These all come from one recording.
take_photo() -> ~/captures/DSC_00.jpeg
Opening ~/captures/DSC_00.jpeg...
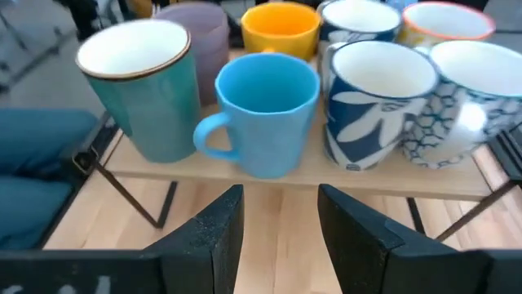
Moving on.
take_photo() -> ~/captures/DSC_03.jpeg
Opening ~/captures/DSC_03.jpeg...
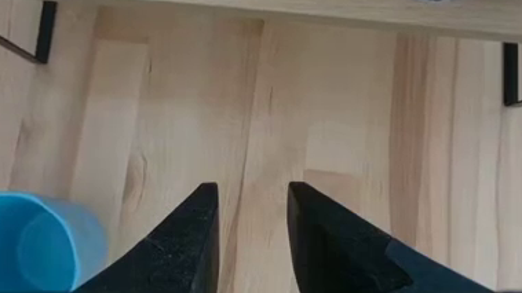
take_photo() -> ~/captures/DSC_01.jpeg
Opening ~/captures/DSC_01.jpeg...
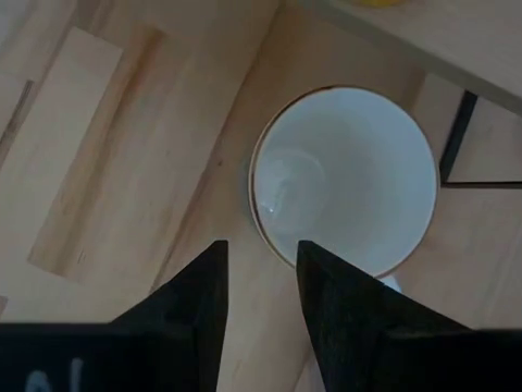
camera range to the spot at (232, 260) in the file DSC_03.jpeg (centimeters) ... 35
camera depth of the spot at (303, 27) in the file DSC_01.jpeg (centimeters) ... 29
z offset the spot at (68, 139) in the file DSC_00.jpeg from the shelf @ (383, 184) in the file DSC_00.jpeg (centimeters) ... 38
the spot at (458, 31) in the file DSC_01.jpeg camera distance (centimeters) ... 16
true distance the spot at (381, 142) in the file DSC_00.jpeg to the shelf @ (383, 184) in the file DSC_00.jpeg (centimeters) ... 7
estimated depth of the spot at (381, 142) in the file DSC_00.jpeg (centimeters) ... 23
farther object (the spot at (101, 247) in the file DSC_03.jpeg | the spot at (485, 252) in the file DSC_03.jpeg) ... spot at (485, 252) in the file DSC_03.jpeg
